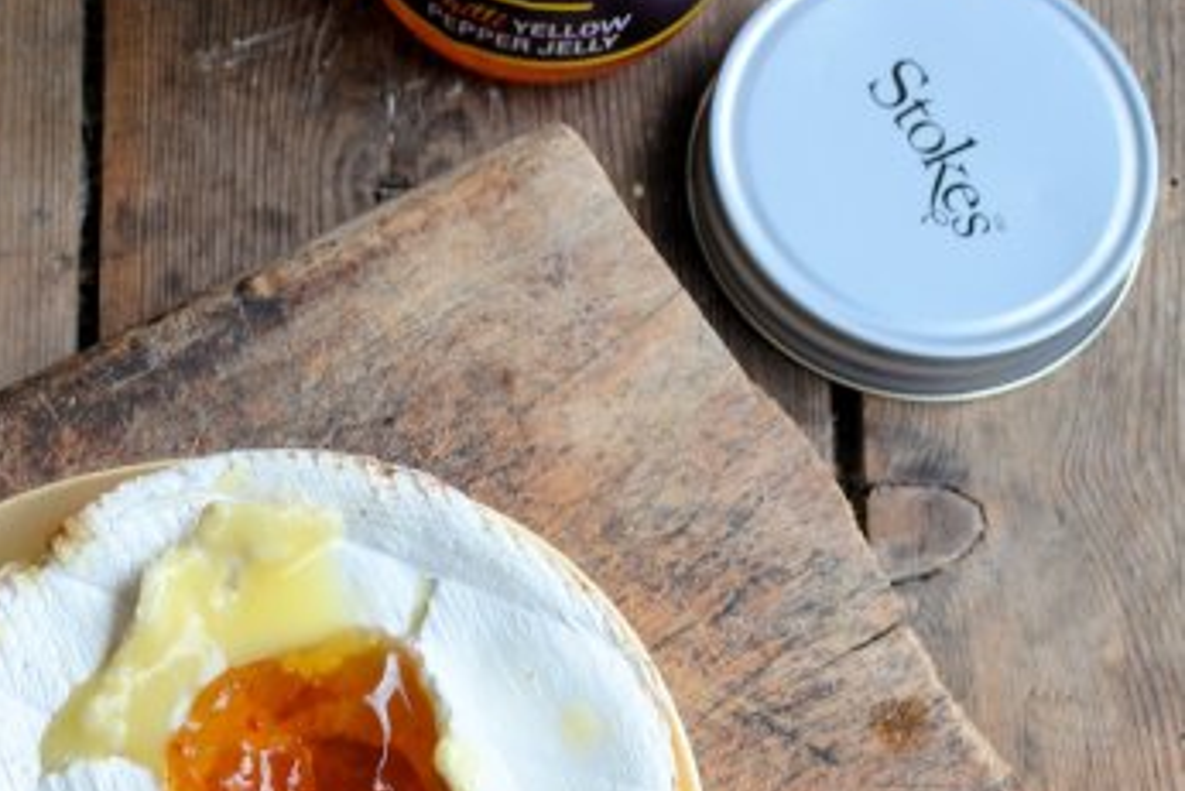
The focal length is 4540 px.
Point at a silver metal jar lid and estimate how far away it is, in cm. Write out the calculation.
Location: (922, 172)
Edge pixels: (703, 111), (1145, 234)
Size in pixels = sqrt((1145 - 703)^2 + (234 - 111)^2) = 459 px
Physical size: about 7.4 cm
Distance = focal length * physical size / size in pixels = 4540 * 7.4 / 459 = 73.2 cm
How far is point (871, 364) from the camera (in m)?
0.72
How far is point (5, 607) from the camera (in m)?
0.65
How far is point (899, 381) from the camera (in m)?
0.73
